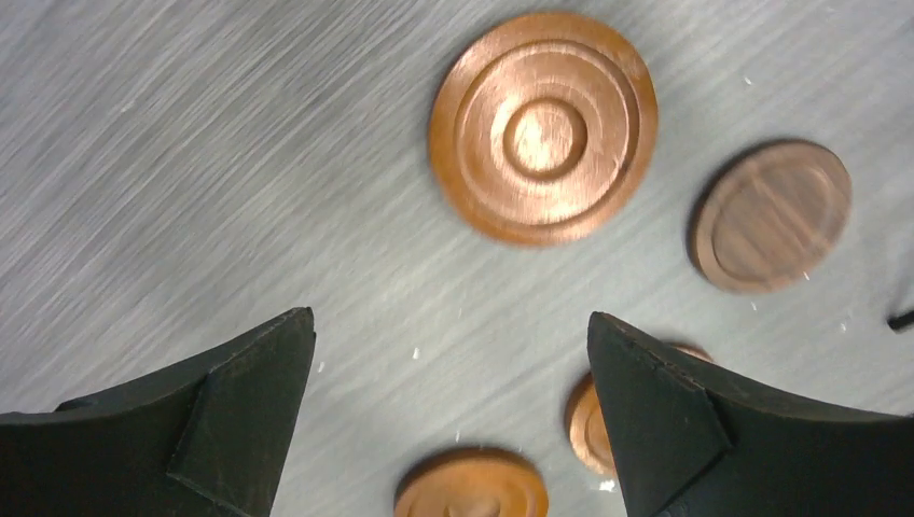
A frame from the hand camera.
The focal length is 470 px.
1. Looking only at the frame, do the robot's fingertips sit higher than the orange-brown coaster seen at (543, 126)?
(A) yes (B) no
B
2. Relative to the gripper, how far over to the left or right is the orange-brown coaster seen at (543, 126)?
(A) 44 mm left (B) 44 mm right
B
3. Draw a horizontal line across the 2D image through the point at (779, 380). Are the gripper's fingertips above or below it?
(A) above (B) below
A
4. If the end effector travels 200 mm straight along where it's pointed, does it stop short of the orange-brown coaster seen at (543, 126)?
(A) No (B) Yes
A
